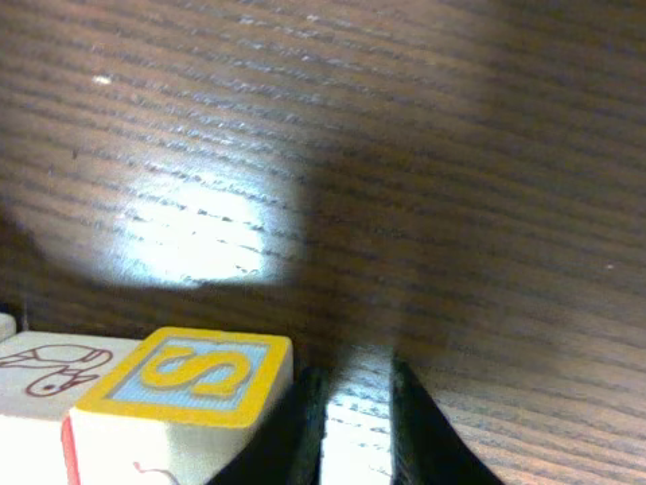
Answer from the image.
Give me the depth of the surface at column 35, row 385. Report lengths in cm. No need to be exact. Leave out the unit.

8

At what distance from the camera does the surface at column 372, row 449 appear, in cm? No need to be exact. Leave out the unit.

10

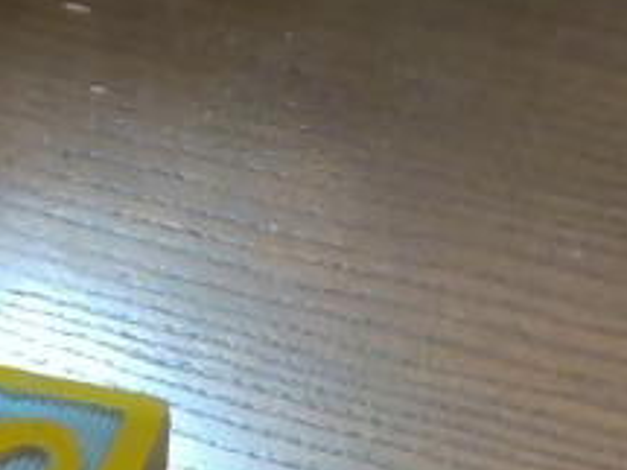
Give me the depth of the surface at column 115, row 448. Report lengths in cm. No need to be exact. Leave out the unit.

8

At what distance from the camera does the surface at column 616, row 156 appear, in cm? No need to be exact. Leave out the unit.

20

